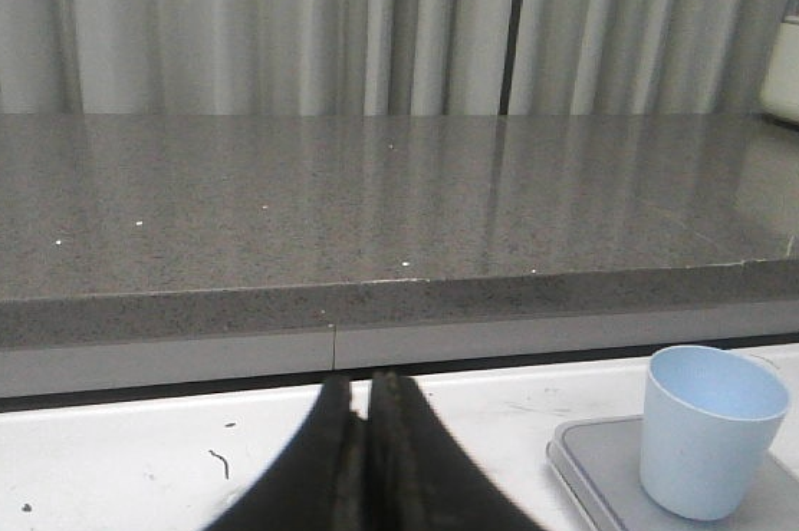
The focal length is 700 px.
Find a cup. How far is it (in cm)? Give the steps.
Position in the image: (712, 467)
Opposite edges: (686, 517), (727, 351)
Apparent span = sqrt((727 - 686)^2 + (517 - 351)^2) = 171 px
Physical span: about 10.3 cm
Depth = focal length * physical span / apparent span = 700 * 10.3 / 171 = 42.2 cm
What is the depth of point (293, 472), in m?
0.085
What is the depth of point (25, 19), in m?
1.019
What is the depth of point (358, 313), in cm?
58.3
